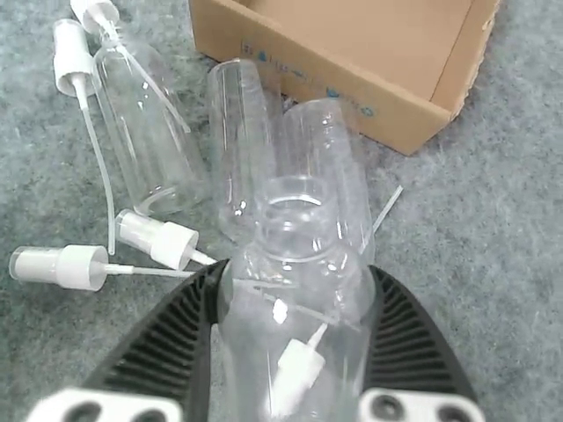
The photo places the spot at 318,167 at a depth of 0.21 m.
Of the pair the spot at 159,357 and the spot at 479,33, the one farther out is the spot at 479,33.
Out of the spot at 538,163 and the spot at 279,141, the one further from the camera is the spot at 538,163.
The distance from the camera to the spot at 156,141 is 0.23 m.
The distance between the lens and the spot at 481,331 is 0.23 m.
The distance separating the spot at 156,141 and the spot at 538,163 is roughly 0.24 m.
